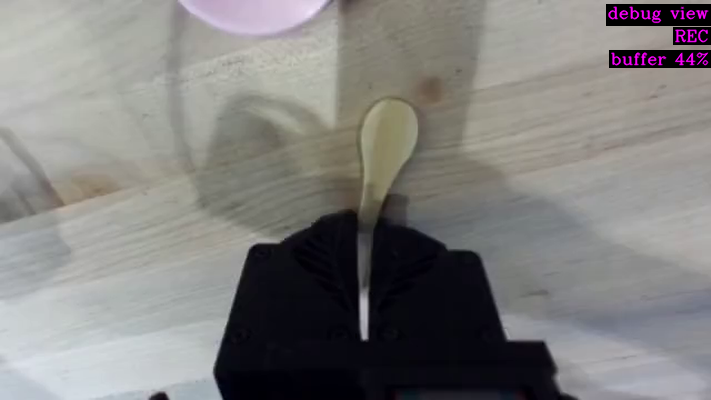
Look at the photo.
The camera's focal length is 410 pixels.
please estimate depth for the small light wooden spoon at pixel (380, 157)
0.198 m
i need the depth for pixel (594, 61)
0.169 m
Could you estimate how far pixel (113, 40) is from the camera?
0.172 m
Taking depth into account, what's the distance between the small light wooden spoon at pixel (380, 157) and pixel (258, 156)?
0.059 m
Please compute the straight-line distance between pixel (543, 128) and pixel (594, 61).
0.033 m
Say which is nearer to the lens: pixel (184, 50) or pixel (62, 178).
Pixel (184, 50)
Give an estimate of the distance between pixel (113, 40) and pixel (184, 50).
0.030 m
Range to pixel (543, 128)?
0.183 m
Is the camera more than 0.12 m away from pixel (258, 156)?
Yes
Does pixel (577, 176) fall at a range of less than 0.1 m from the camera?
No
